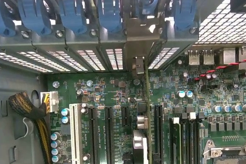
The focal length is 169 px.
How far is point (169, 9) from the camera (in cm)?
9.7
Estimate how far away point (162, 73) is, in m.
0.214
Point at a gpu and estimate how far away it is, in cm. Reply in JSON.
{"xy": [140, 147], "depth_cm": 13.3}
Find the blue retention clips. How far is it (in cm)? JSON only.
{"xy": [76, 17], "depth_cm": 8.9}
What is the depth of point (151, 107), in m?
0.212
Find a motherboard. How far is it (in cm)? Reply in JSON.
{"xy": [110, 91], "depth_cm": 21.2}
